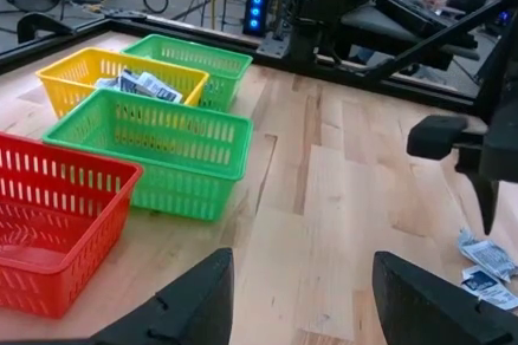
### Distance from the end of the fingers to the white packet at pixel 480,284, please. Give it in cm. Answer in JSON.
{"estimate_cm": 30.3}

